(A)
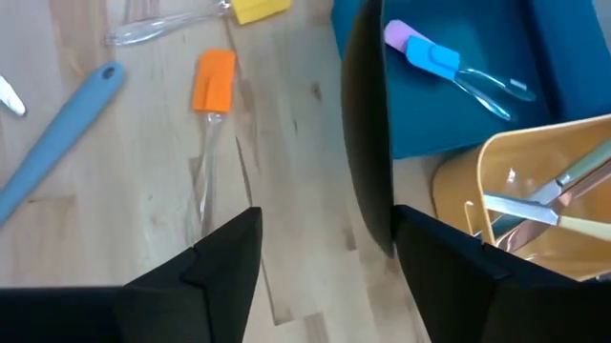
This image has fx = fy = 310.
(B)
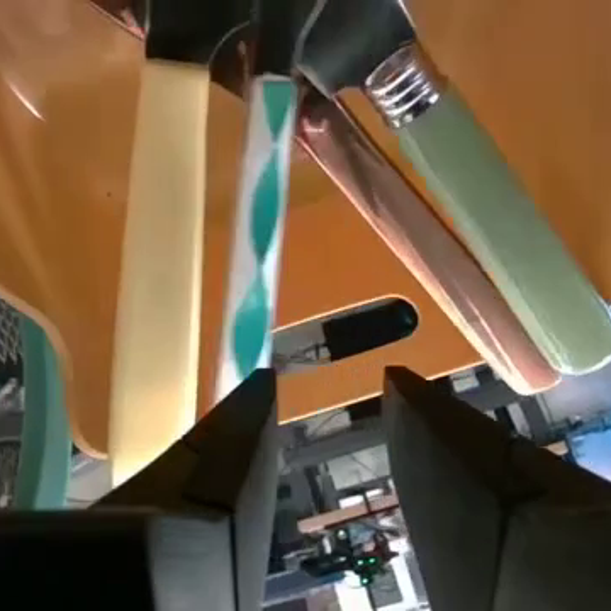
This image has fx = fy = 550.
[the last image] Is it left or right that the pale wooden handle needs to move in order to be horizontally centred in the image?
Right
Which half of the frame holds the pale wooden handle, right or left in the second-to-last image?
Right
